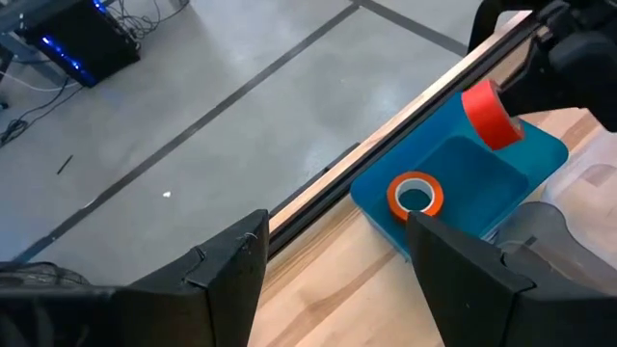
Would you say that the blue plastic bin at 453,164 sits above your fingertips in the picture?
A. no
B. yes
B
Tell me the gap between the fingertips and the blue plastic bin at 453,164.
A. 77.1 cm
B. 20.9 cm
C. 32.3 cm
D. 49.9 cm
C
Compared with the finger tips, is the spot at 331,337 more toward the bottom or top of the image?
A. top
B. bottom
B
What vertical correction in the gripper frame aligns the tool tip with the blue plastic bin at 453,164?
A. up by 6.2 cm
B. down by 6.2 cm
B
